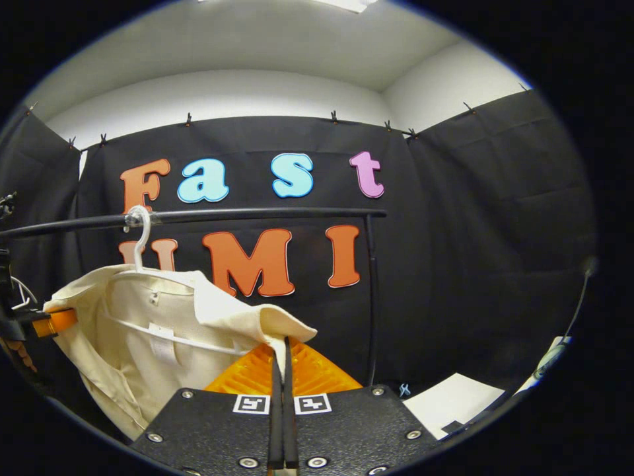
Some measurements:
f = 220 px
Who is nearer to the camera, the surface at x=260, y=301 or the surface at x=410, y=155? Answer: surface at x=260, y=301
